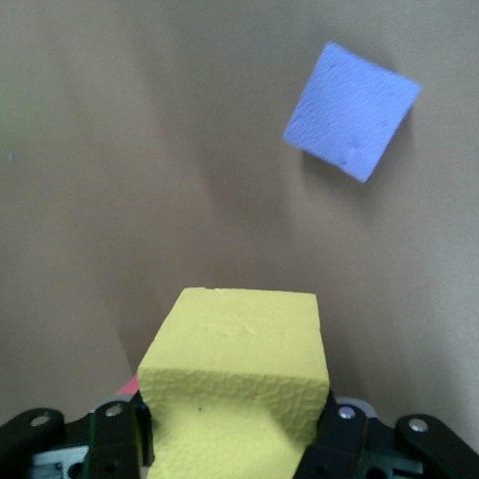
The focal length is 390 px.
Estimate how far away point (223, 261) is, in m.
0.343
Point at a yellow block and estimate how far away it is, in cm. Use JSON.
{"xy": [235, 376], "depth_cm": 11.2}
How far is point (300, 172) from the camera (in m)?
0.303
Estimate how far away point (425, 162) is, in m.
0.274
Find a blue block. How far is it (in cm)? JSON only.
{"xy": [354, 104], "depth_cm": 22.2}
